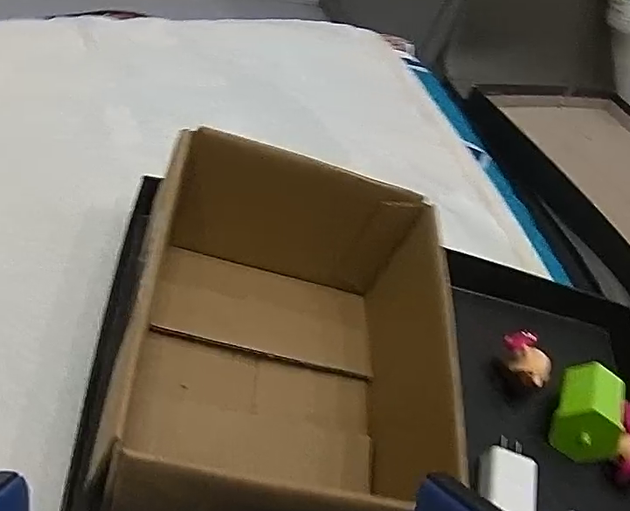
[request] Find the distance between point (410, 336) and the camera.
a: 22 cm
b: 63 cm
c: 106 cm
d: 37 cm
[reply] d
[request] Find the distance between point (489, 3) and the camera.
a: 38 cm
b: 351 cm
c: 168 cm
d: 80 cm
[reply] d
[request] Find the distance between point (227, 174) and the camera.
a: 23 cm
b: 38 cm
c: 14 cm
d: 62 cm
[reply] b
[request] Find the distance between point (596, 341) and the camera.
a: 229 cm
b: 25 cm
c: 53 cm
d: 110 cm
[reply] c
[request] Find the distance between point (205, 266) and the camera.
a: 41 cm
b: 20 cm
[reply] a
